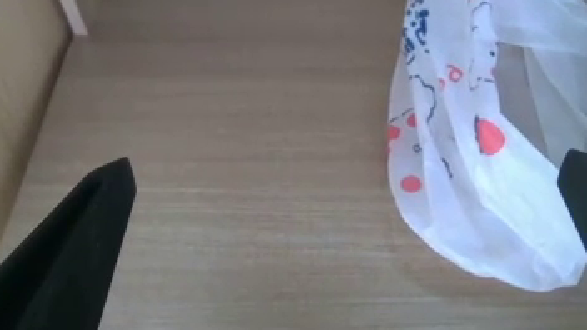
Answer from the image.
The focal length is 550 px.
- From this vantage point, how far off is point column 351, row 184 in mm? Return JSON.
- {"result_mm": 489}
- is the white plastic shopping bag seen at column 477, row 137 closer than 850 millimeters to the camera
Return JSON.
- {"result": true}
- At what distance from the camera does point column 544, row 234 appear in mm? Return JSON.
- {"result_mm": 392}
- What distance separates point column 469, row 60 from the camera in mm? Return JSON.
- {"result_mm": 413}
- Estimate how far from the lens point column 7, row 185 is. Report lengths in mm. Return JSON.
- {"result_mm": 492}
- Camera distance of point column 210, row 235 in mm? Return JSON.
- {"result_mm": 454}
